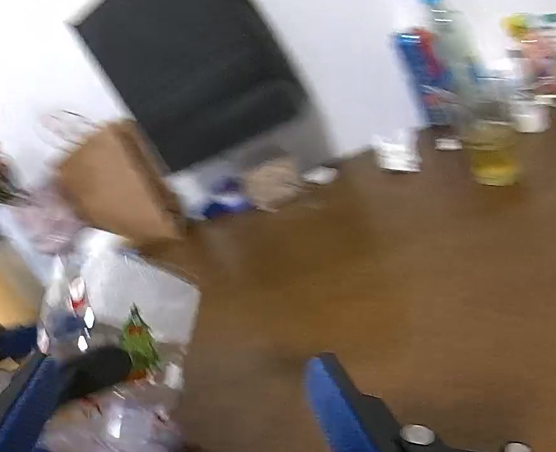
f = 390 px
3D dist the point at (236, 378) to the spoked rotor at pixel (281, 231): not in the image
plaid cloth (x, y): not found
